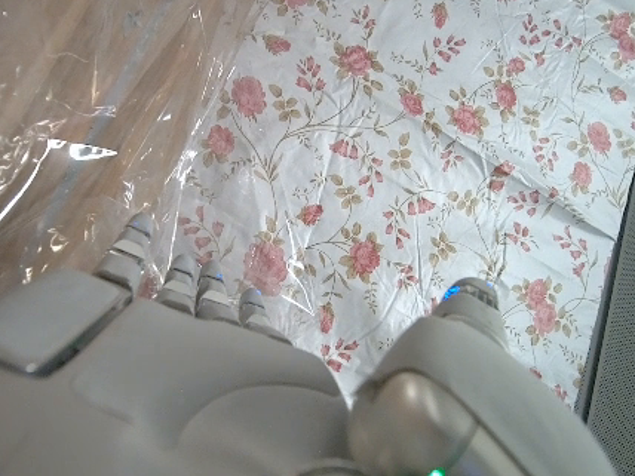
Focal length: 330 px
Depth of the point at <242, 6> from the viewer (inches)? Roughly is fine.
20 in

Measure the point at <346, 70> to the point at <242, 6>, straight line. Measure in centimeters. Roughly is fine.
21 cm

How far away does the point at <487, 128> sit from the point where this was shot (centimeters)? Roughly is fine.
73 cm

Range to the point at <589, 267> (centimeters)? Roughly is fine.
78 cm

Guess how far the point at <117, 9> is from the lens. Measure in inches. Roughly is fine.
8 in

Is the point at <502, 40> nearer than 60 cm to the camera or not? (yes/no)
No

